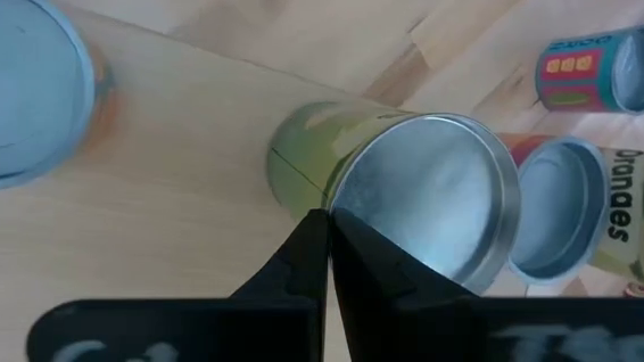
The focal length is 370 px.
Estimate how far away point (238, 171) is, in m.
0.19
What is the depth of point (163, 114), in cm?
17.5
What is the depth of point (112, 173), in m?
0.17
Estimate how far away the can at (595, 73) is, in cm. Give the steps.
Actual size ≈ 5.7 cm
Endpoints: (595, 34), (595, 110)
Size in the image = 110 - 34 = 76 px
Distance from the camera = focal length · actual size / size in the image = 370 · 5.7 / 76 = 27.8 cm
